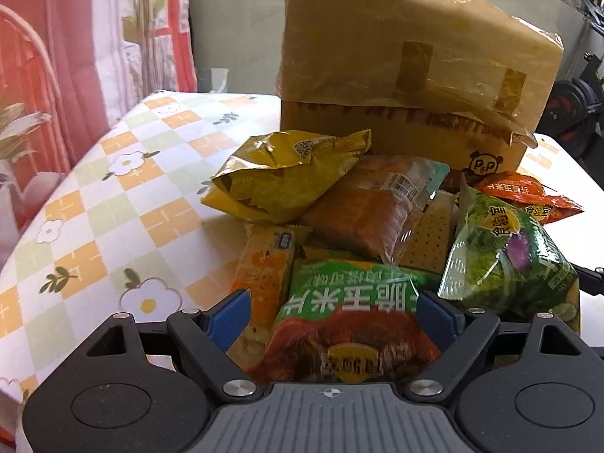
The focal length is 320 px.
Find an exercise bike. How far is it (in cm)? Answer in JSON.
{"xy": [575, 117], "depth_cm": 122.6}
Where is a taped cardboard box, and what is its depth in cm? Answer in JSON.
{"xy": [375, 48], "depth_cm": 25.2}
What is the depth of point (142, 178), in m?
0.327
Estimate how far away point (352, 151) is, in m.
0.242
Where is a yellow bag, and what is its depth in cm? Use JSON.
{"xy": [276, 175], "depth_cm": 22.3}
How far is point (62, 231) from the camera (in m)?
0.250
